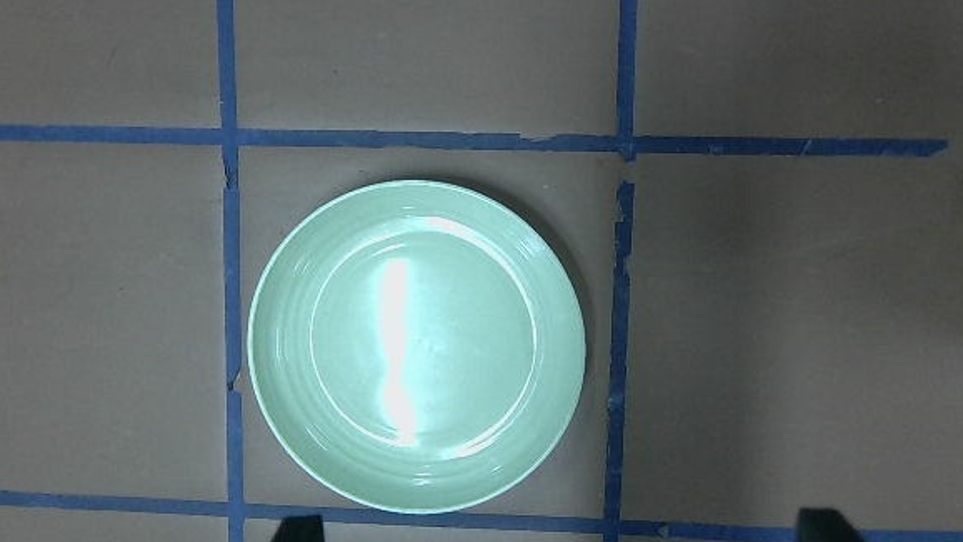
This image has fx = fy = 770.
0.4 m wide hole, the green plate seen at (415, 367) pass or not
Return a boolean.
Answer:
true
